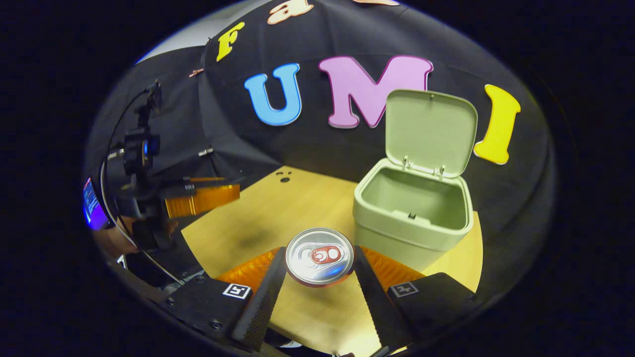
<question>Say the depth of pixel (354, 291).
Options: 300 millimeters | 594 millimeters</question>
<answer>300 millimeters</answer>
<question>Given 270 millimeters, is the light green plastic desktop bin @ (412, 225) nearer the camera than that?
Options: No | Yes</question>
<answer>Yes</answer>
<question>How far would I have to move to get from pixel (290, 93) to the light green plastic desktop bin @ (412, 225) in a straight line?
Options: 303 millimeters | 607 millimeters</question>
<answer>607 millimeters</answer>
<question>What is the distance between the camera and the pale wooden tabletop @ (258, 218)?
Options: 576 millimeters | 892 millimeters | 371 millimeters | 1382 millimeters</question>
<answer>576 millimeters</answer>
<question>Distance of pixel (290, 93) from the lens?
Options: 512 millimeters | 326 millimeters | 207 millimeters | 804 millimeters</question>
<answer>512 millimeters</answer>
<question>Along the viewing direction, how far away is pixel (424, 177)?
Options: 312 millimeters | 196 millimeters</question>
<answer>312 millimeters</answer>
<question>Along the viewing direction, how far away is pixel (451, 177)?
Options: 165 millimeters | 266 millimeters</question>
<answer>266 millimeters</answer>
